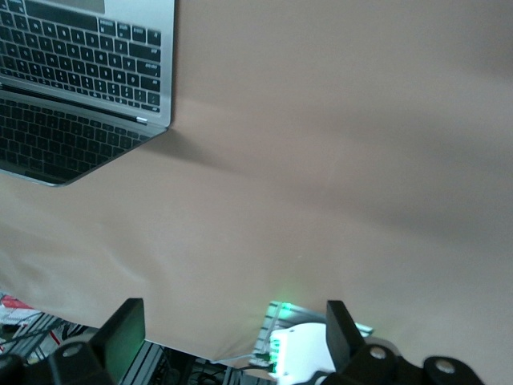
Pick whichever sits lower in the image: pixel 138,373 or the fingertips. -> Pixel 138,373
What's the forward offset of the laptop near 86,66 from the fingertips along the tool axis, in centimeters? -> Approx. 26.6 centimeters
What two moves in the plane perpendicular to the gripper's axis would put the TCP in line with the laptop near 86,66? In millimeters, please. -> Left: 213 millimeters; up: 198 millimeters
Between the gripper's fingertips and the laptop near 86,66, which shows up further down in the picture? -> The gripper's fingertips
